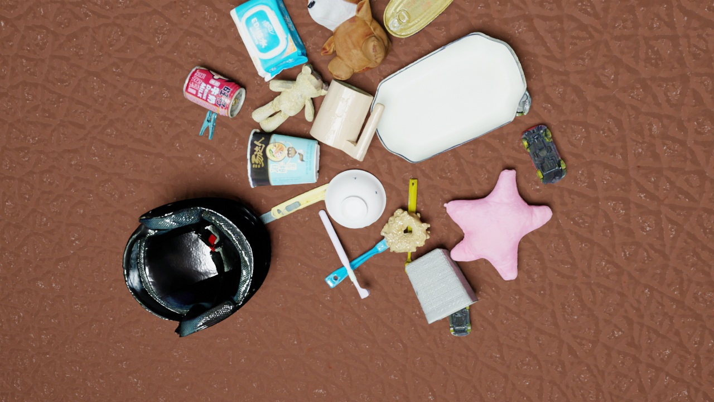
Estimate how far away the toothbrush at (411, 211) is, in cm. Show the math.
Opposite edges: (413, 177), (408, 263)
Actual size across the view ≈ 16.5 cm
Apparent size = √((413 − 408)² + (263 − 177)²) = 86 px
Focal length ≈ 510 px
Distance = focal length × actual size / apparent size = 510 × 16.5 / 86 = 97.8 cm
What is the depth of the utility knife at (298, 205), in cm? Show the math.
Opposite edges: (260, 218), (325, 191)
Actual size across the view ≈ 14.0 cm
Apparent size = √((325 − 260)² + (218 − 191)²) = 70 px
Distance = focal length × actual size / apparent size = 510 × 14.0 / 70 = 102.0 cm
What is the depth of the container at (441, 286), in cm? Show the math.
Opposite edges: (424, 254), (454, 312)
Actual size across the view ≈ 12.1 cm
Apparent size = √((454 − 424)² + (312 − 254)²) = 65 px
Distance = focal length × actual size / apparent size = 510 × 12.1 / 65 = 94.9 cm
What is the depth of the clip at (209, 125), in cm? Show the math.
Opposite edges: (211, 111), (201, 136)
Actual size across the view ≈ 5.2 cm
Apparent size = √((211 − 201)² + (136 − 111)²) = 27 px
Distance = focal length × actual size / apparent size = 510 × 5.2 / 27 = 98.2 cm
